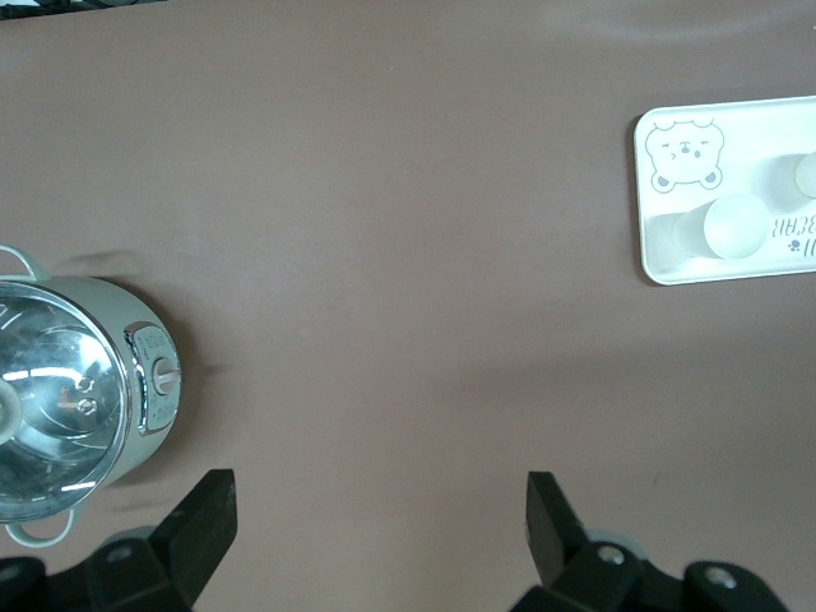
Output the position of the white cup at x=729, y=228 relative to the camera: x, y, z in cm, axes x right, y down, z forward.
[35.0, -9.1, 54.0]
